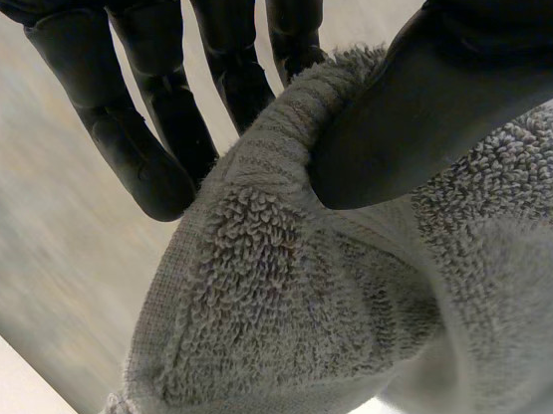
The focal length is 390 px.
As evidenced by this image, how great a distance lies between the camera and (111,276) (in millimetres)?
614

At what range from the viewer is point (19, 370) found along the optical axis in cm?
54.8

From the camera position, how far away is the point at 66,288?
595 millimetres

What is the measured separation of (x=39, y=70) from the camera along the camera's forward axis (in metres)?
0.554

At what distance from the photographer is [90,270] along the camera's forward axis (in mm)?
603

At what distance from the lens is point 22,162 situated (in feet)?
1.834

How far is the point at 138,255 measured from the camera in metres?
0.624

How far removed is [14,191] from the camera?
55.9cm

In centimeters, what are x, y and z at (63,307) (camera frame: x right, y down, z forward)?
(-33.0, 15.5, 59.7)

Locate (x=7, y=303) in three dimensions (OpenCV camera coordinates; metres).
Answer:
(-0.400, 0.143, 0.571)

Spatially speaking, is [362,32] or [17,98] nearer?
[17,98]

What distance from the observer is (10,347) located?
56.5cm

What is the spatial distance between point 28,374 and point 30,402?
5.2 centimetres

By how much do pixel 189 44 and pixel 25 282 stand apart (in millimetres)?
440

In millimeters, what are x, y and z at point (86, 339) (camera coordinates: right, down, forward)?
(-303, 212, 611)

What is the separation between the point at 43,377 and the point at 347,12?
0.782 metres

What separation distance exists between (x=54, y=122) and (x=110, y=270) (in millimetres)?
234

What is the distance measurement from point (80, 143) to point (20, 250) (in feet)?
0.591

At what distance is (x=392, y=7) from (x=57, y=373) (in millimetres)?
845

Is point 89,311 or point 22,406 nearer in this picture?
point 22,406
